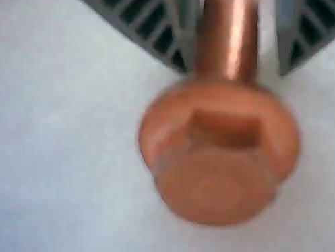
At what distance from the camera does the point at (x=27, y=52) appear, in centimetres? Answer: 11.2 centimetres
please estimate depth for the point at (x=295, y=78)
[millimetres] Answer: 117 millimetres
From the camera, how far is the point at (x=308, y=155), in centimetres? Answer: 14.2 centimetres
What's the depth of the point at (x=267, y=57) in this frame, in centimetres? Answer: 11.2 centimetres
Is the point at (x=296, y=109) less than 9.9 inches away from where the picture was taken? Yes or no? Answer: yes
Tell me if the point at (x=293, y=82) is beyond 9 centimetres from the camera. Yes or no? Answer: yes
